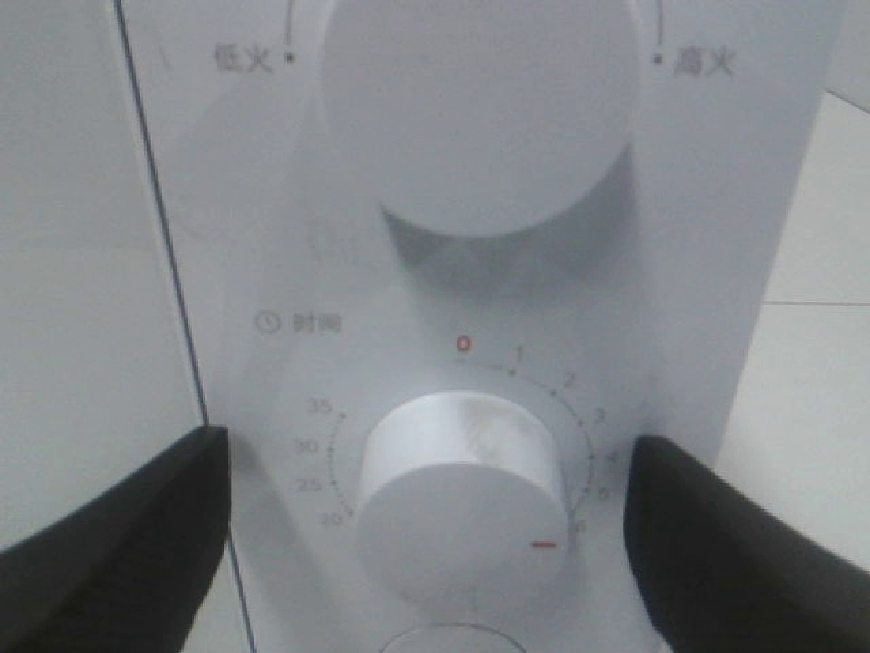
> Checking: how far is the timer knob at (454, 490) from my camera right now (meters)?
roughly 0.108 meters
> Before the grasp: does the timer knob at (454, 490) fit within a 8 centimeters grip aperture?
yes
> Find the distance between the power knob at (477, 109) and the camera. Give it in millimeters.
roughly 78 millimeters
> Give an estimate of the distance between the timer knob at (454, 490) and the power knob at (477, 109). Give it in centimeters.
roughly 6.0 centimeters
